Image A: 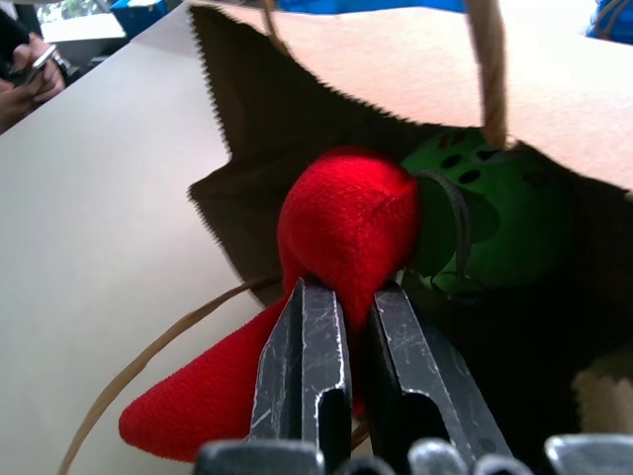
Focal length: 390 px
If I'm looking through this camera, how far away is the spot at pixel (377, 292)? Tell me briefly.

About 3.0 inches from the camera.

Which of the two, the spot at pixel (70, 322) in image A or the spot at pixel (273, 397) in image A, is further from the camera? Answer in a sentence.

The spot at pixel (70, 322) in image A, it's more distant.

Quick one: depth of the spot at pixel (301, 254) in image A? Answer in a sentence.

The camera is 3.4 inches from the spot at pixel (301, 254) in image A.

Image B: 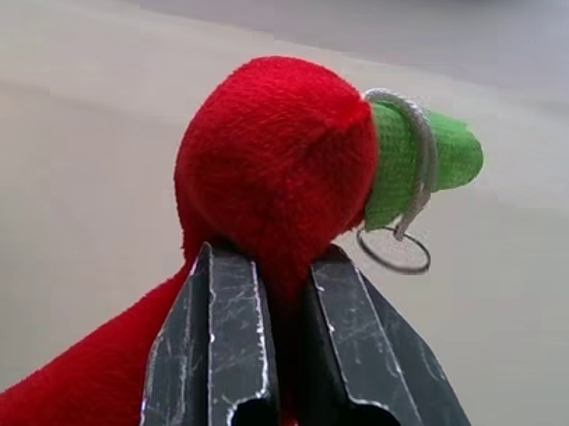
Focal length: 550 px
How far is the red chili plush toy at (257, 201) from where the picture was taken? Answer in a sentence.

The red chili plush toy at (257, 201) sits about 3.1 inches away.

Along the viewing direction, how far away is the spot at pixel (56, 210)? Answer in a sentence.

The spot at pixel (56, 210) sits about 6.9 inches away.

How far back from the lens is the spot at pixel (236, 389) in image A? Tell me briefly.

Depth: 3.7 inches.

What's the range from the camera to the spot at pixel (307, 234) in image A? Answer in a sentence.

It's about 3.3 inches away.

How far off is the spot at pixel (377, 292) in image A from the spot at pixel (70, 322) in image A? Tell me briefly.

About 11.7 inches.

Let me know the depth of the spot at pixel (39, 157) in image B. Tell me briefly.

7.3 inches or so.

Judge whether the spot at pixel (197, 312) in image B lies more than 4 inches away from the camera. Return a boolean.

False

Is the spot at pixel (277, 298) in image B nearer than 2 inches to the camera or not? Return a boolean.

False

